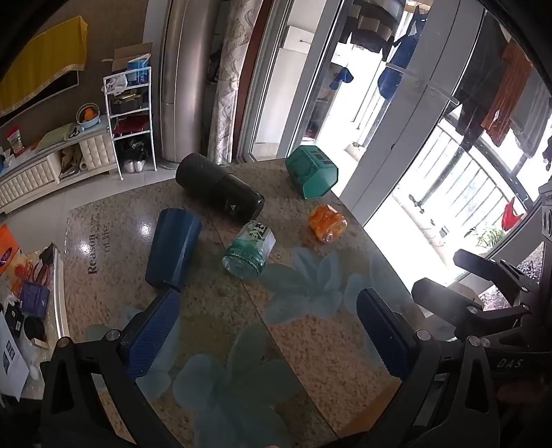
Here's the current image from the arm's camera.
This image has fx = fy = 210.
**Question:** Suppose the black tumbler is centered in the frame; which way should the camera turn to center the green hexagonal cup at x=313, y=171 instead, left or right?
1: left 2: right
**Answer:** 2

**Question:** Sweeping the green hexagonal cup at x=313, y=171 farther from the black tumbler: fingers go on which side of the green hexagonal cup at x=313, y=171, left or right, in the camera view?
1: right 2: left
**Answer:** 2

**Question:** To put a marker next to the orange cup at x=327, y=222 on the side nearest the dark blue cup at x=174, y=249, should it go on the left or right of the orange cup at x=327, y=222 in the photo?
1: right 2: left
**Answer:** 2

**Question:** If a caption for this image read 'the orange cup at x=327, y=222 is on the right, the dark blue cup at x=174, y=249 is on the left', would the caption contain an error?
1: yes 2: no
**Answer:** 2

